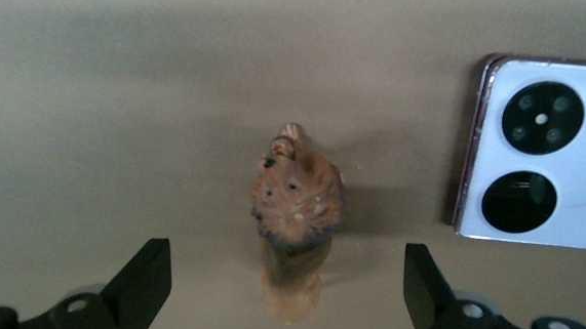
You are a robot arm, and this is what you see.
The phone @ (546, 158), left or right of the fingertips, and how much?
11 cm right
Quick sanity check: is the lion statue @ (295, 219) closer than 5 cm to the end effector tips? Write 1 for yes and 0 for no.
1
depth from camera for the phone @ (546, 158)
16 cm
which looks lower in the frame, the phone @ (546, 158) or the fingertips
the fingertips
